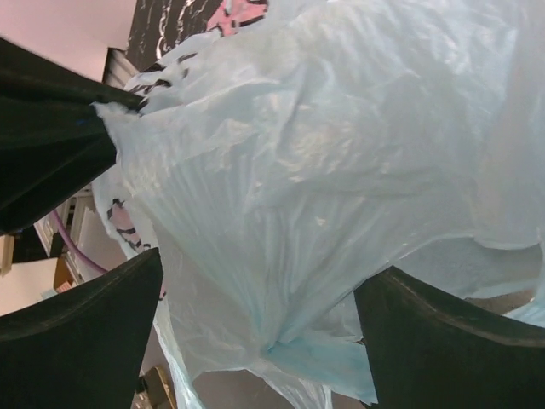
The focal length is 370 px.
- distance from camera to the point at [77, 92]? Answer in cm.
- 12.5cm
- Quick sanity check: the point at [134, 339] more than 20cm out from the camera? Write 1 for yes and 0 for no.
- 0
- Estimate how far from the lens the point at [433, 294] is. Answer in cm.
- 9.6cm
